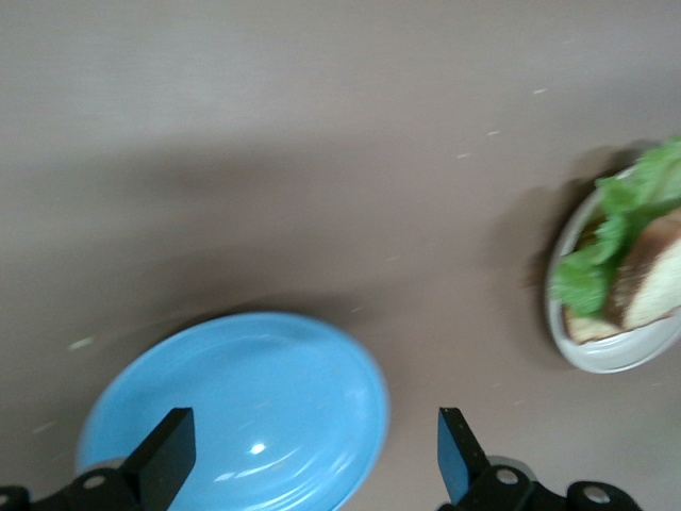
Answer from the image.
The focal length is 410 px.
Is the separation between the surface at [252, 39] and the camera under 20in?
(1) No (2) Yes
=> (2)
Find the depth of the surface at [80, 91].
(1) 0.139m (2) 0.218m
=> (2)
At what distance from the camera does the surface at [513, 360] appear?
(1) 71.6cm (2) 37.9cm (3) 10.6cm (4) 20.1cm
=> (2)
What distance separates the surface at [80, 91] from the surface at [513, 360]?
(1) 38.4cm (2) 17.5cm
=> (1)
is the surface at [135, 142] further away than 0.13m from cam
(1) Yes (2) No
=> (1)
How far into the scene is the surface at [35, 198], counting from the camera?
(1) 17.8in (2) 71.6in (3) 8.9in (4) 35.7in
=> (3)
